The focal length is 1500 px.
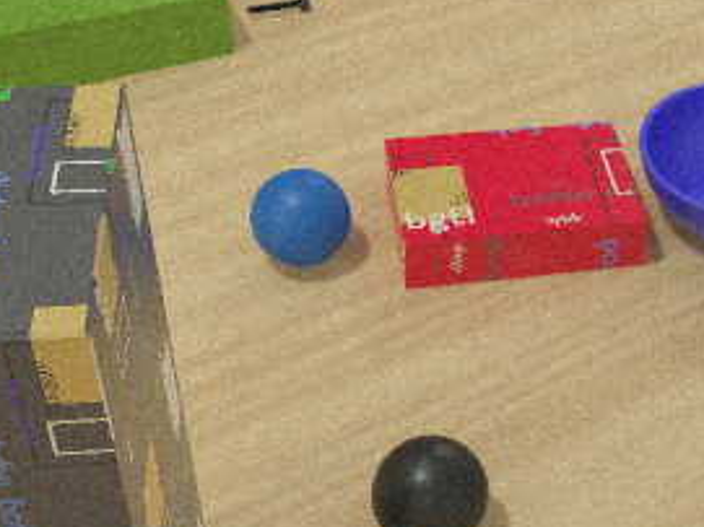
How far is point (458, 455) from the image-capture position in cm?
50.4

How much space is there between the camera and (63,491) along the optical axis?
0.359 m

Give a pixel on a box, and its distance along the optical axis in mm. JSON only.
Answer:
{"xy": [513, 203], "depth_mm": 615}

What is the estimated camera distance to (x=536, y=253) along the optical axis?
61.1cm

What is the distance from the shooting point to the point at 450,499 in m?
0.496

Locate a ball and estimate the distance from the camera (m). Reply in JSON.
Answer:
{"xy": [429, 494], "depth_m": 0.496}

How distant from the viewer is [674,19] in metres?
0.758
